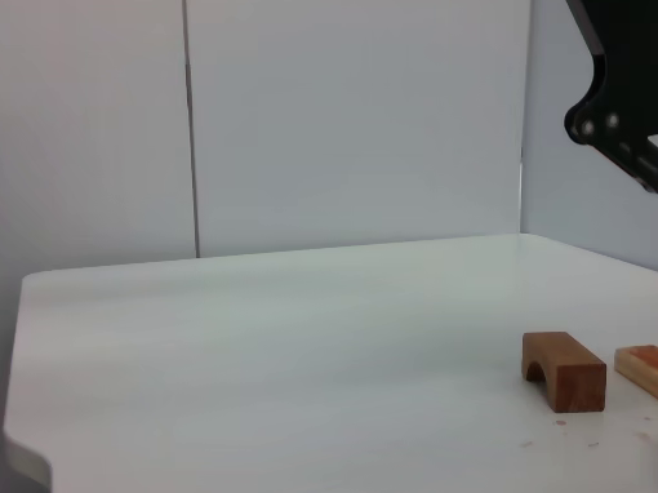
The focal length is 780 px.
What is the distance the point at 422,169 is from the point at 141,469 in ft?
2.000

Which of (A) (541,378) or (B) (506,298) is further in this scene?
(B) (506,298)

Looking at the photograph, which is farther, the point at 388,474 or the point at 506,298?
the point at 506,298

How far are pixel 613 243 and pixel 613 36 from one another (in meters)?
0.554

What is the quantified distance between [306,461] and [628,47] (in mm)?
244

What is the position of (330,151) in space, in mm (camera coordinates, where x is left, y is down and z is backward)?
(-2, -108, -885)

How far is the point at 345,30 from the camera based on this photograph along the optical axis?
0.863m

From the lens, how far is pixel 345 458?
395 mm

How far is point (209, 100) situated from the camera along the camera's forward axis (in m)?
0.832

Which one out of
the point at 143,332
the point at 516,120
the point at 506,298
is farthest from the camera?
the point at 516,120

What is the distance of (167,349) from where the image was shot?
0.561 metres

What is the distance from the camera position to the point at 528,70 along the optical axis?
0.942m

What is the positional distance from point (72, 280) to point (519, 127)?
54.7 cm

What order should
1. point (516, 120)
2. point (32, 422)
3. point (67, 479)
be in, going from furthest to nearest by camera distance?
point (516, 120) → point (32, 422) → point (67, 479)

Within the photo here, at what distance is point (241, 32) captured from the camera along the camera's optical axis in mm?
829

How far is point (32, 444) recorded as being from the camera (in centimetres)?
41.5

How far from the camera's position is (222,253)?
34.20 inches

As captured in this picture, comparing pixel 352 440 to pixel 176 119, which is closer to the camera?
pixel 352 440

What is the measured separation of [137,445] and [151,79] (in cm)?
49.1

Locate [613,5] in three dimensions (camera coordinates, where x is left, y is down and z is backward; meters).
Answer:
(-0.118, -0.099, -0.323)

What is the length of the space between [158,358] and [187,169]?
339 millimetres

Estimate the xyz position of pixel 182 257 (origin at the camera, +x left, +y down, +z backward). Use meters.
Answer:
(0.159, 0.012, -0.855)

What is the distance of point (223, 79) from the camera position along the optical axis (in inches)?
32.78
